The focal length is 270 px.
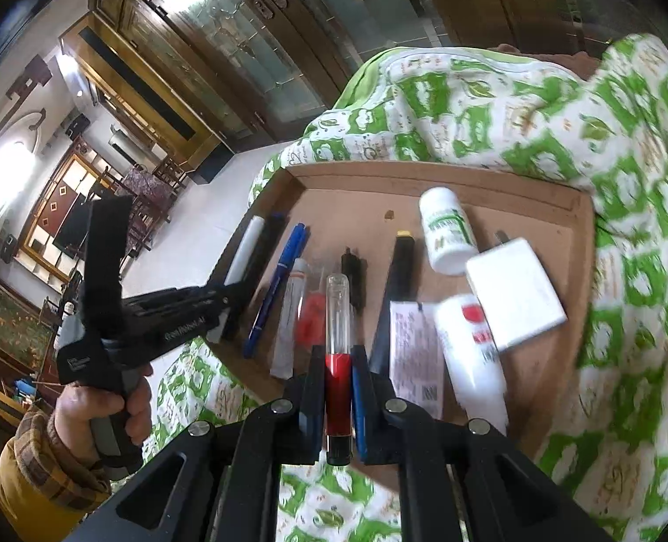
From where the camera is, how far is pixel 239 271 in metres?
0.240

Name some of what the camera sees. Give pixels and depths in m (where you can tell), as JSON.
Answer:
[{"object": "white bottle", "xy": [447, 233], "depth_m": 0.154}, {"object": "white charger", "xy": [515, 290], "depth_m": 0.124}, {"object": "green-patterned blanket", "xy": [624, 294]}, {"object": "clear packet", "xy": [311, 321]}, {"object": "black clicker pen", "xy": [355, 277]}, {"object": "white tube", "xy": [471, 351], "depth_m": 0.121}]

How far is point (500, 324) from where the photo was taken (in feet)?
0.398

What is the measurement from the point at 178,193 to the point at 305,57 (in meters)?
2.571

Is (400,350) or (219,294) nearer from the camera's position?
(400,350)

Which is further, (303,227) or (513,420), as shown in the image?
(303,227)

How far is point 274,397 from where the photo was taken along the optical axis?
174 millimetres

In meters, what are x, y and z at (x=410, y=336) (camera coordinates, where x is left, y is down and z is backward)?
(-0.046, 0.040, -0.157)

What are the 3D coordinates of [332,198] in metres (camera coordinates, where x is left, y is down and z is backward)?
(0.002, -0.077, -0.281)

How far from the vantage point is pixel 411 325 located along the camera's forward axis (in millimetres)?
160

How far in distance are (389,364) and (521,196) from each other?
15.0 centimetres

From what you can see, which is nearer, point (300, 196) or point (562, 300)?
point (562, 300)

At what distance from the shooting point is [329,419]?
91mm

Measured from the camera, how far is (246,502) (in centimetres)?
3.9

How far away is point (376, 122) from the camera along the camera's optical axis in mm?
227

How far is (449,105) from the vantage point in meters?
0.168

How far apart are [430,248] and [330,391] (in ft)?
0.367

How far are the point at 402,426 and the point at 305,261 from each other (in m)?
0.182
